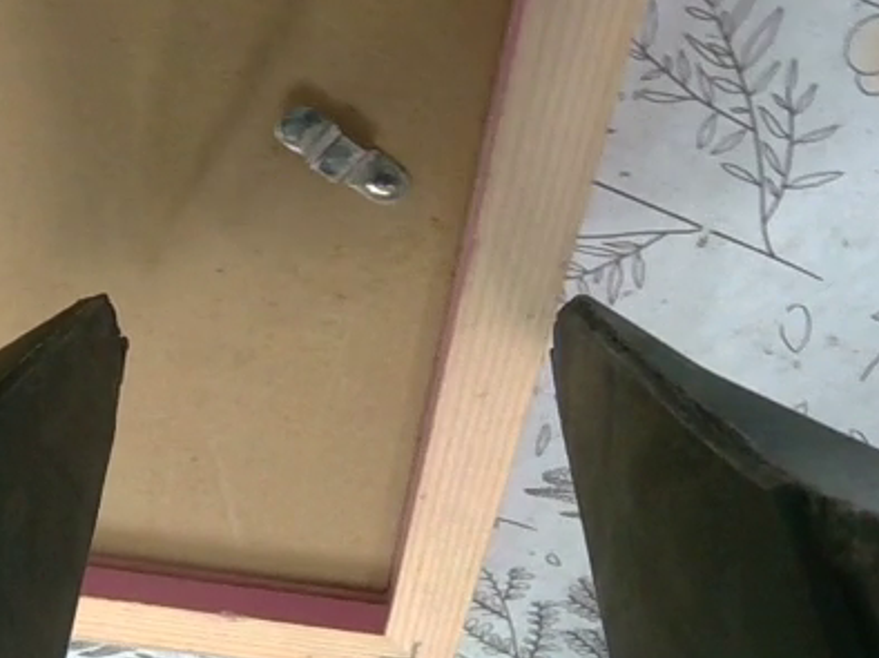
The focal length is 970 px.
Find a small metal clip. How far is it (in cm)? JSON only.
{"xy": [346, 163], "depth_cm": 15.8}
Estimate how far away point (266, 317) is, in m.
0.176
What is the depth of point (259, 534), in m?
0.199
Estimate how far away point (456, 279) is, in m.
0.168
